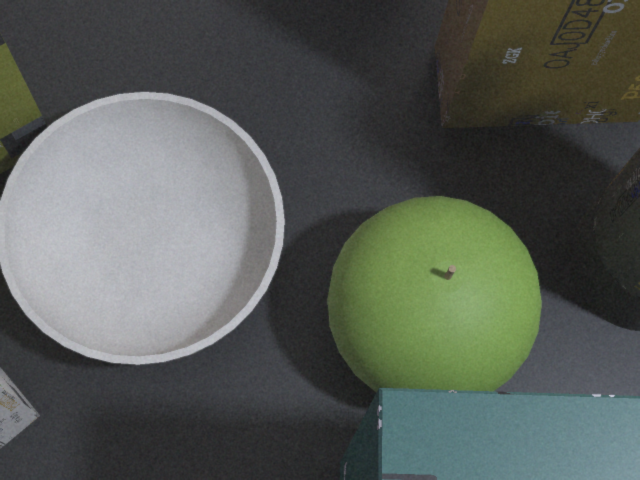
### How far from the camera would you say point x=35, y=252 is?
0.445 m or so.

### Under 0.92 m from the camera, the bowl at x=140, y=228?
yes

### What's the camera depth reading for point x=457, y=79?
It's about 0.442 m away.

